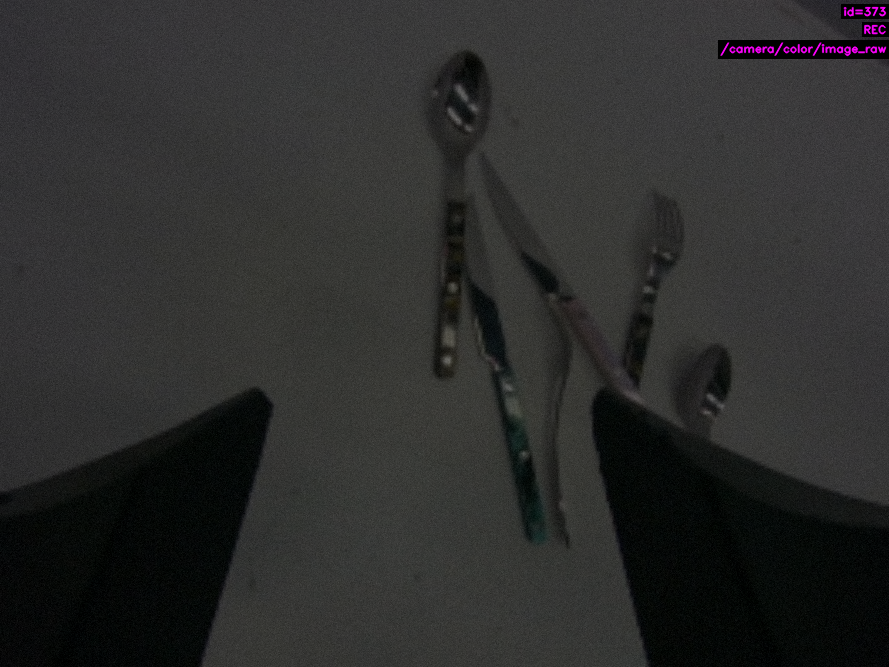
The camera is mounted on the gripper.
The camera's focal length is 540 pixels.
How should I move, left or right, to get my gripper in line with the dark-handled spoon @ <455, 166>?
right
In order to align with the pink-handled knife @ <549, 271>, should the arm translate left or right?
right
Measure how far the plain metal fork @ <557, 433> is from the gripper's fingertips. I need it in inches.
roughly 9.2 inches
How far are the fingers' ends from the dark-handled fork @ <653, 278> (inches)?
roughly 11.5 inches
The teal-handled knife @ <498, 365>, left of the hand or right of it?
right
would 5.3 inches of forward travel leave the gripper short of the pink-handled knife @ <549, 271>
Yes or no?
yes
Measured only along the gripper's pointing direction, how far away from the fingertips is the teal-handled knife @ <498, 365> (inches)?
roughly 5.7 inches
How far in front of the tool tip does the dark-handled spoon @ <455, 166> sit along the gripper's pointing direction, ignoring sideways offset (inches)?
roughly 9.7 inches
